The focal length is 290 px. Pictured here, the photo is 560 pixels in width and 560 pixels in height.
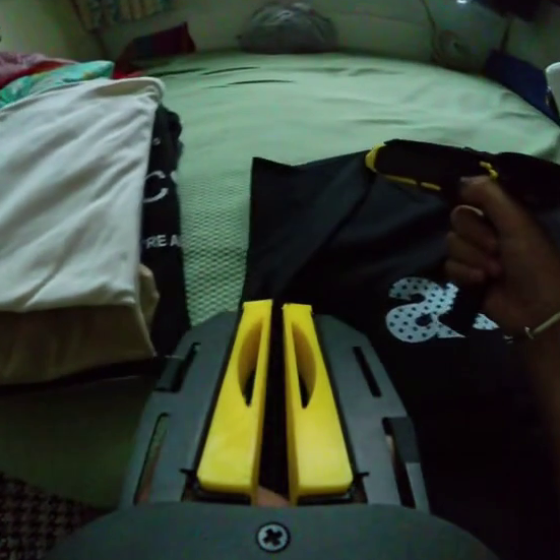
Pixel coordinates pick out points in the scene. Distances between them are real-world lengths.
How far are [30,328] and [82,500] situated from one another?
0.824 ft

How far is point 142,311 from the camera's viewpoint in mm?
256

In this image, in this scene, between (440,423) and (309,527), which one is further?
(440,423)

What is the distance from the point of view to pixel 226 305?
0.341 metres

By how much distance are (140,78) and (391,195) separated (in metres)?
0.428

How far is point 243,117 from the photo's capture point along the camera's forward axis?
0.642 metres

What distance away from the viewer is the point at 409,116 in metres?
0.666

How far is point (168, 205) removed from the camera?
332mm

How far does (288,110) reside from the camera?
2.181 ft

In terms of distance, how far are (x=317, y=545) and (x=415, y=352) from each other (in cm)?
29.2

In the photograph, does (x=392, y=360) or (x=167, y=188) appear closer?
(x=392, y=360)

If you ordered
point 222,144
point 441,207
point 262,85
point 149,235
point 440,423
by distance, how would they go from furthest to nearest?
point 262,85 → point 222,144 → point 441,207 → point 149,235 → point 440,423

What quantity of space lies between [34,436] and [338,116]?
850mm

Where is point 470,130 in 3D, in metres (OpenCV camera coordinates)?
(0.517, -0.430, 0.639)

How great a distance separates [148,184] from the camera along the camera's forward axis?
1.095 ft

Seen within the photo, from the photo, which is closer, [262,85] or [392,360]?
[392,360]

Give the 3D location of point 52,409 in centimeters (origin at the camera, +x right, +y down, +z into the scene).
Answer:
(-28.7, 15.0, 26.3)

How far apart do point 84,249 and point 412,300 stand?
36.4 cm

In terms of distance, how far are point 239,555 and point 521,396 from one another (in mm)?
376

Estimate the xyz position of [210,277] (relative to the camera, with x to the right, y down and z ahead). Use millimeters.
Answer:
(-87, -4, 358)

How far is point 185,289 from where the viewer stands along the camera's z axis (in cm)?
32.4

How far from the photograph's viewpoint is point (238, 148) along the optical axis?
53.2 cm

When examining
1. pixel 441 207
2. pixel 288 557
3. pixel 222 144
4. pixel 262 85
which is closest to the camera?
pixel 288 557
